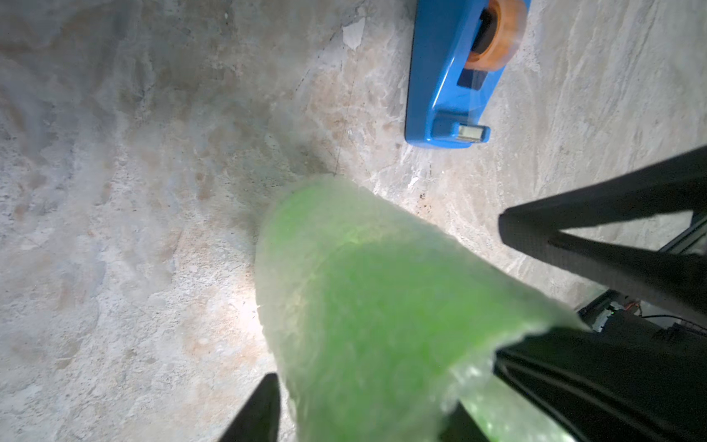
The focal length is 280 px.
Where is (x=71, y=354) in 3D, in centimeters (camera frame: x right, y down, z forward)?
(-18.1, 8.0, 17.8)

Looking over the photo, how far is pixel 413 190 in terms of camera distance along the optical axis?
0.243m

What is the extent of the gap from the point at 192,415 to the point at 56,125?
20.9 centimetres

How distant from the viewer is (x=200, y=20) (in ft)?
0.510

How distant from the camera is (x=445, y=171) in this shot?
0.821ft

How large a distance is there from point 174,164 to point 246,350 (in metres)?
0.143

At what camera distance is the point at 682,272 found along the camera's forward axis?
0.338 feet

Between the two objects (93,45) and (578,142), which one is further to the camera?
(578,142)

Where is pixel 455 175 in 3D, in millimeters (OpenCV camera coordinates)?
(93, -39, 256)

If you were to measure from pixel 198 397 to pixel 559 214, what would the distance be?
0.267 metres

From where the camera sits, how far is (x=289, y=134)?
19.0 cm

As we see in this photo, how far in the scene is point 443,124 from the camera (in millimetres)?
201

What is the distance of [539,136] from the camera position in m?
0.285

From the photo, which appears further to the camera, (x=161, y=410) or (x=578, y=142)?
(x=578, y=142)

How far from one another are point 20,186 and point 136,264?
0.214 feet

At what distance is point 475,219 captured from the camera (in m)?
0.281

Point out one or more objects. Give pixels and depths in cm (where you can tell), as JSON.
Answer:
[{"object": "blue tape dispenser", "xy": [446, 68], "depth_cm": 18.6}, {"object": "goblet", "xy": [371, 315]}]

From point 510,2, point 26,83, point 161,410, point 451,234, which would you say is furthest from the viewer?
point 451,234
